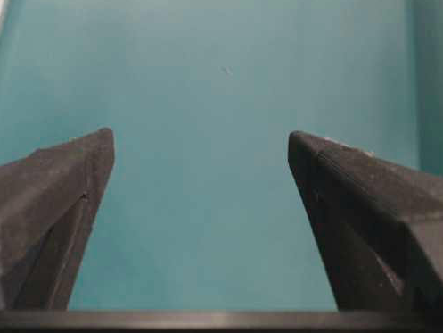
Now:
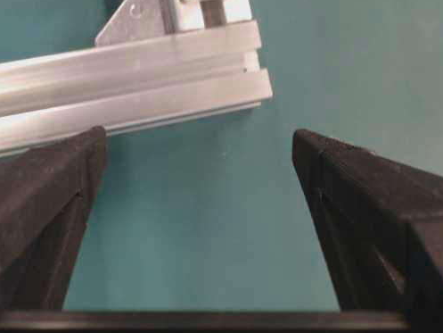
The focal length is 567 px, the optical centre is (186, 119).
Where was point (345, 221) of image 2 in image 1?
on the gripper
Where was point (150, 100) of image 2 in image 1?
out of view
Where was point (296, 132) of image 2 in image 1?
moved
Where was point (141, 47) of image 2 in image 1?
out of view
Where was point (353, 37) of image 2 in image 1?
out of view
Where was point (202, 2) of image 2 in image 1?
out of view
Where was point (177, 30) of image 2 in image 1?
out of view
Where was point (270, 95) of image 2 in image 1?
out of view
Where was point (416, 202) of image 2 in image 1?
on the gripper
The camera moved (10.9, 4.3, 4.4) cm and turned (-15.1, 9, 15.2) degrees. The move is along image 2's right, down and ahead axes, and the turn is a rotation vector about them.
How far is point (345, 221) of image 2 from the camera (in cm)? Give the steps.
Match in image 1: it moves with the camera, so can't triangulate
Depth ~ 13.3 cm
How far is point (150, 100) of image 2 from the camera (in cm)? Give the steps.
Match in image 1: out of view, so can't triangulate
Depth ~ 20.5 cm
